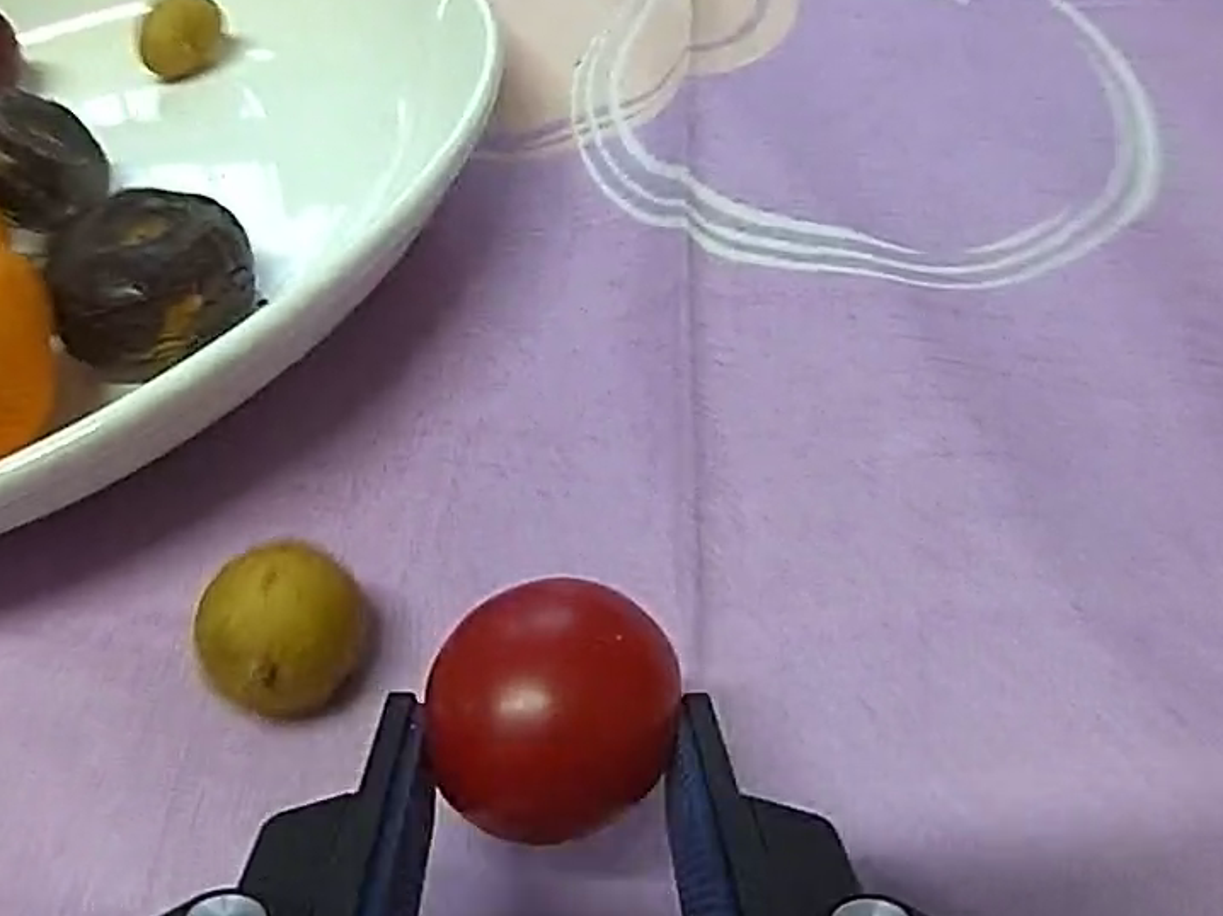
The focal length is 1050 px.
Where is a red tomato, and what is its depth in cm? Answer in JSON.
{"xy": [549, 702], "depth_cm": 10.5}
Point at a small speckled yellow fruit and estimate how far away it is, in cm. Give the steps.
Position in the image: (285, 625)
Opposite edges: (213, 578), (347, 680)
Size in the image = √((347 - 213)² + (680 - 578)²) = 168 px
Physical size ≈ 2.5 cm
Depth = focal length × physical size / size in the image = 1050 × 2.5 / 168 = 15.6 cm
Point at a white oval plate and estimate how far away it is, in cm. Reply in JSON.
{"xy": [351, 96], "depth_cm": 25.6}
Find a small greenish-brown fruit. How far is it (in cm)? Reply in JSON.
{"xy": [181, 34], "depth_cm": 27.2}
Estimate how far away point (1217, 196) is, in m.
0.205
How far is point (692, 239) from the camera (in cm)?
20.9
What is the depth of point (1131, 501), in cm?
15.9
